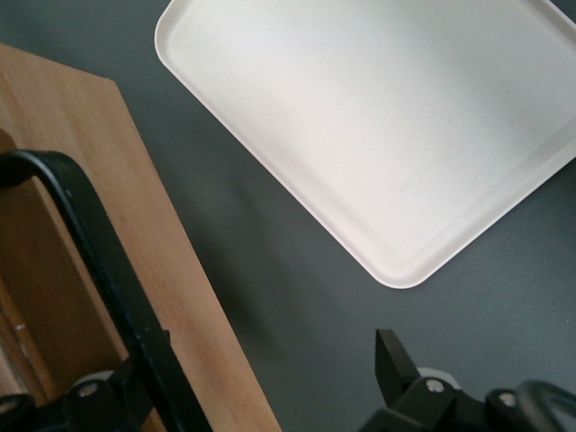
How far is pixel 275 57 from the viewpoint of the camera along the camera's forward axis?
348 millimetres

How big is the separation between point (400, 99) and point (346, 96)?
0.168 feet

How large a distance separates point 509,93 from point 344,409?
371 mm

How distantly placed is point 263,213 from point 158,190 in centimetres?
16.9

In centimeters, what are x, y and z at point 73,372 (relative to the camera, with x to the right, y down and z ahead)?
(-8.0, 5.7, 12.5)

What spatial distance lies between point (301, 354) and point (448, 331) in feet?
0.53

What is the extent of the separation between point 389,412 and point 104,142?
0.19 metres

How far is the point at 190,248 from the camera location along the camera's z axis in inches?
8.83

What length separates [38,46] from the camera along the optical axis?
41.2cm

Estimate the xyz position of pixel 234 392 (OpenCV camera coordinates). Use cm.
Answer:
(-3.3, 10.1, 19.7)

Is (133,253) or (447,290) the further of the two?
(447,290)

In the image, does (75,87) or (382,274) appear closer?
(75,87)

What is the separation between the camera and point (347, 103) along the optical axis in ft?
1.11

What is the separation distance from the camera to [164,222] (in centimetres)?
21.2

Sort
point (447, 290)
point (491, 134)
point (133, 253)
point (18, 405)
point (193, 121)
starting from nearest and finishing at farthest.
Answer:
1. point (18, 405)
2. point (133, 253)
3. point (491, 134)
4. point (447, 290)
5. point (193, 121)

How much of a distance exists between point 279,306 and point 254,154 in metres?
0.17

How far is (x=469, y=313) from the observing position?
1.138 feet

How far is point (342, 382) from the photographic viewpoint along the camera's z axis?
0.39 m

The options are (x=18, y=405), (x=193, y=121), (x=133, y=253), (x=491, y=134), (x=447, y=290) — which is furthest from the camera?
(x=193, y=121)

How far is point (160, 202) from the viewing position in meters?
0.22

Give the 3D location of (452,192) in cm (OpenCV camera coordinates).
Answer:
(15.3, -2.3, 33.0)

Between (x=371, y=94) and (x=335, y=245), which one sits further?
(x=335, y=245)

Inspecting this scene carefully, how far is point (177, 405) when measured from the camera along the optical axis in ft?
0.35
